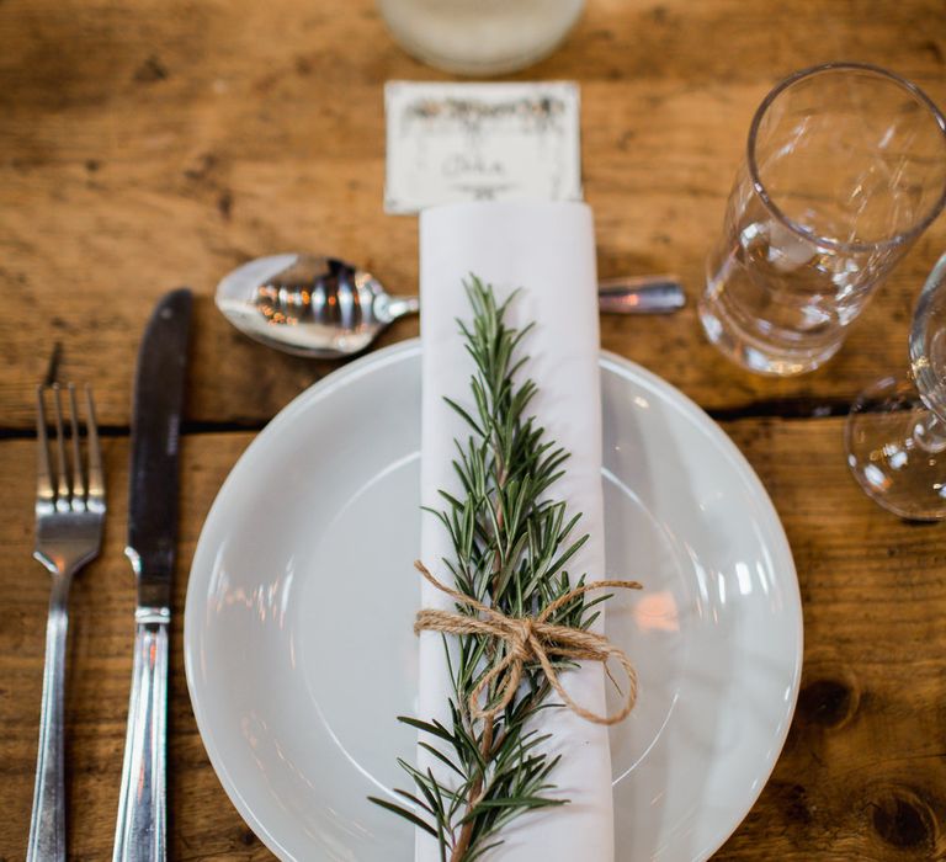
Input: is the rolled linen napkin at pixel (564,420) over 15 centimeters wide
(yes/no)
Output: no
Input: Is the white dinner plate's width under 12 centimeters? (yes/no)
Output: no
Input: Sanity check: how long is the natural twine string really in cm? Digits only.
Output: 8.5
